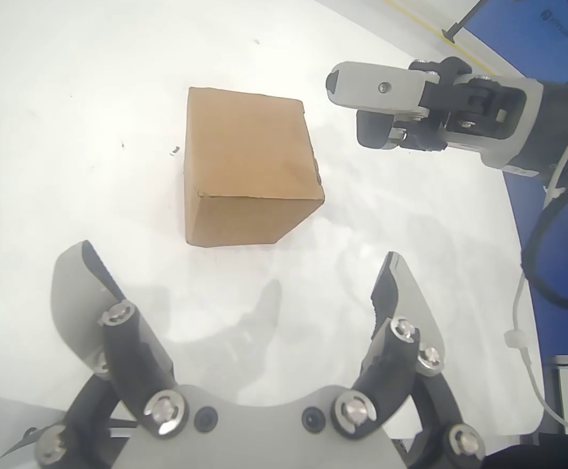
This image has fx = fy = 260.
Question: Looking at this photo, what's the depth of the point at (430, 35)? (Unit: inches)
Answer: 94.4

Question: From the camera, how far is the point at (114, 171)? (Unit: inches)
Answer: 7.7

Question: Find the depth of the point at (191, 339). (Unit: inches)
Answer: 7.0

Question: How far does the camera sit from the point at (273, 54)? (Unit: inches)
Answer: 13.0

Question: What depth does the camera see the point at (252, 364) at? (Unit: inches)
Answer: 7.4

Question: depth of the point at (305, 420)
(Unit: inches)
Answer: 2.2

